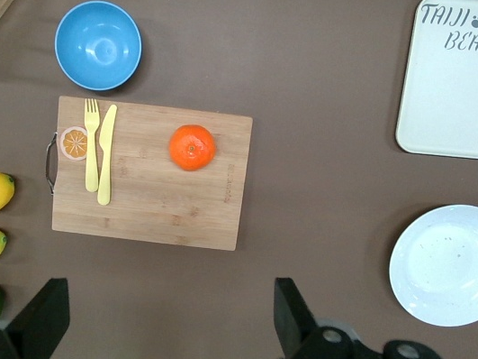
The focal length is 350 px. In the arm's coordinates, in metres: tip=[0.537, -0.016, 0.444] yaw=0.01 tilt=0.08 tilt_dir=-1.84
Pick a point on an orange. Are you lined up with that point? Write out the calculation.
Orange: pixel (193, 144)
Going straight down, the gripper lands at: (193, 152)
Error right in the picture: about -0.001 m
Error up in the picture: about 0.013 m
Picture right, in the arm's axes = (cos(yaw), sin(yaw)) = (cos(0.01), sin(0.01)) = (1.000, 0.010)
Picture up, in the arm's axes = (-sin(yaw), cos(yaw)) = (-0.010, 1.000)
Move = error right * picture right + error up * picture up = -0.001 * (1.000, 0.010) + 0.013 * (-0.010, 1.000) = (-0.001, 0.013) m
New position = tip + move = (0.537, -0.016) + (-0.001, 0.013) = (0.536, -0.003) m
Length of the move = sqrt((-0.001)^2 + 0.013^2) = 0.013 m
Lined up (within 0.02 m)? 0.013 < 0.02, so yes
